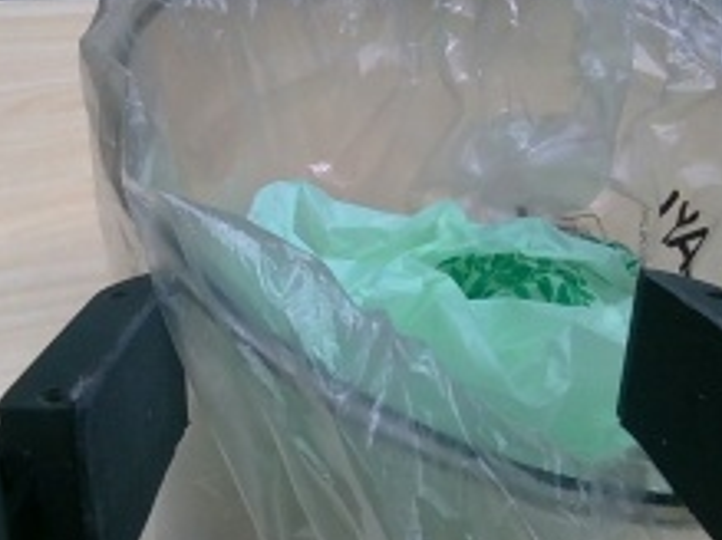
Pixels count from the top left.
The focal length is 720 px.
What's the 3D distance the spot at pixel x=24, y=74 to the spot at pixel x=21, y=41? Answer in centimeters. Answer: Around 3.5 centimeters.
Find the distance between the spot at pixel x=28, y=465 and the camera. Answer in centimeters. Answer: Roughly 6.6 centimeters.
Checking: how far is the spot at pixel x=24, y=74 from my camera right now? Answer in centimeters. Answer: About 38.3 centimeters from the camera.
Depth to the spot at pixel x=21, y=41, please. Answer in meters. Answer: It's about 0.405 meters away.
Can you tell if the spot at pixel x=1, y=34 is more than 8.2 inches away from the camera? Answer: Yes
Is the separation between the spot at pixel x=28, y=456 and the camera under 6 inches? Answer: Yes
